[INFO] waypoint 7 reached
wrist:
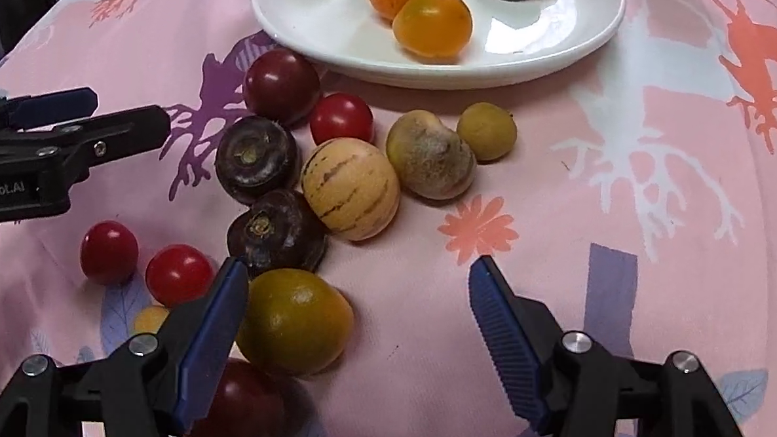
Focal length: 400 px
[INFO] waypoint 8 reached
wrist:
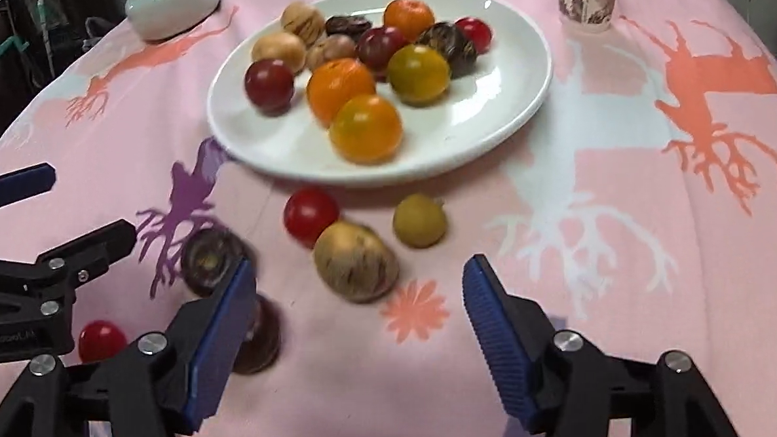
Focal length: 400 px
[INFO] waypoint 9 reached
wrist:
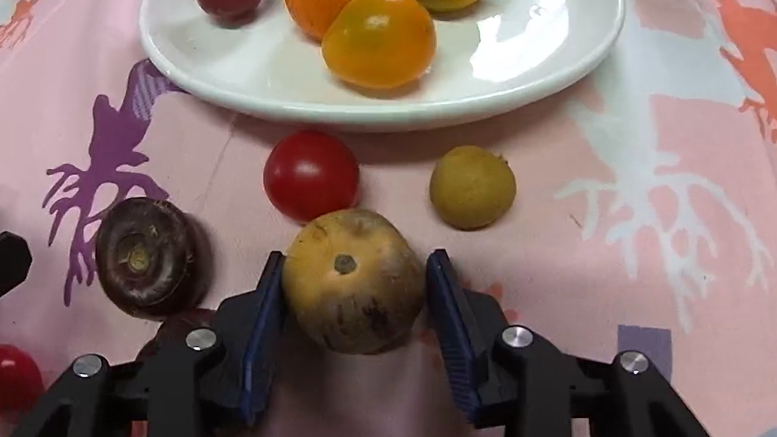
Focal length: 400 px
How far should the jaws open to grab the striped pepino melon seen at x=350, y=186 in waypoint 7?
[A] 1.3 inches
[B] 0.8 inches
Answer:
A
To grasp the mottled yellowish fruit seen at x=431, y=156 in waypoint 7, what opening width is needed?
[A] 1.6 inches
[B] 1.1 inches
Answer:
A
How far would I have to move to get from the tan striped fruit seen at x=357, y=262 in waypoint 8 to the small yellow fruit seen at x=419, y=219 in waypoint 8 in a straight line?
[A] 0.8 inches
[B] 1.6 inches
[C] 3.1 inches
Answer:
B
